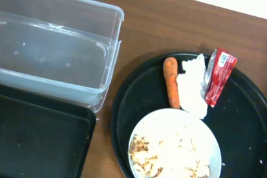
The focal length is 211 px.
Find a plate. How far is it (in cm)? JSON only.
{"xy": [215, 155], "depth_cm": 41.9}
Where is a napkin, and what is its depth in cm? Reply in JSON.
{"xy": [194, 85], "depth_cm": 46.4}
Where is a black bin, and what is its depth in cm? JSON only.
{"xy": [8, 142], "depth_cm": 40.9}
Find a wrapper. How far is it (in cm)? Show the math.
Position in the image: (220, 67)
Endpoints: (206, 72), (225, 82)
Size in the image = √((225 − 206)² + (82 − 72)²) = 21 px
Actual size ≈ 4.8 cm
Distance = focal length × actual size / size in the image = 211 × 4.8 / 21 = 48.2 cm
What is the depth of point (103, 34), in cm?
48.7
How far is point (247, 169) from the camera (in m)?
0.431
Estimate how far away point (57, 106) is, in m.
0.429
